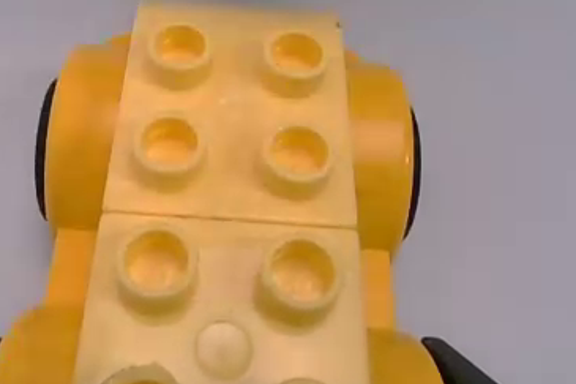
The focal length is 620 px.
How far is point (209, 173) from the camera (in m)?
0.078
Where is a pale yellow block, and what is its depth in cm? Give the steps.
Pixel: (231, 130)
Edge pixels: (120, 106), (348, 121)
Apparent span = sqrt((348 - 120)^2 + (121 - 106)^2) = 228 px
Actual span ≈ 3.1 cm
Distance = focal length * actual span / apparent span = 620 * 3.1 / 228 = 8.4 cm
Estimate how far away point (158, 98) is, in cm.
8.5
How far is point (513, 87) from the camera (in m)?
0.139
